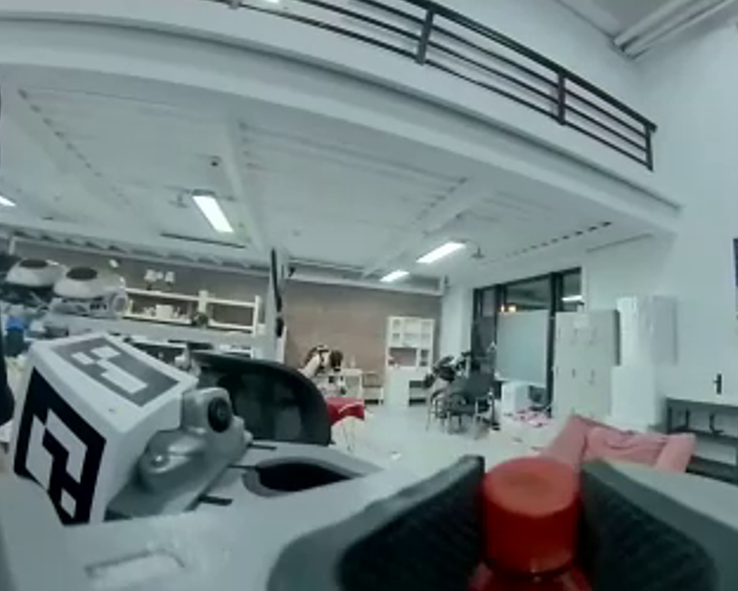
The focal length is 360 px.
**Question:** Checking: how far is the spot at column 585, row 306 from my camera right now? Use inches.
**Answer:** 150.3 in.

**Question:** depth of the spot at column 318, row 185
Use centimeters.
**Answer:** Roughly 368.9 cm.

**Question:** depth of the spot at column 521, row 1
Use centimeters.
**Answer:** Maybe 276.8 cm.

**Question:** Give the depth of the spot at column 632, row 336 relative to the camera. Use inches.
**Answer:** Approximately 107.0 in.

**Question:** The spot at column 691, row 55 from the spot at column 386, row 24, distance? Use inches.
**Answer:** The distance is about 130.6 in.

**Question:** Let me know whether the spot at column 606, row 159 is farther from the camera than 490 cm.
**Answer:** nope

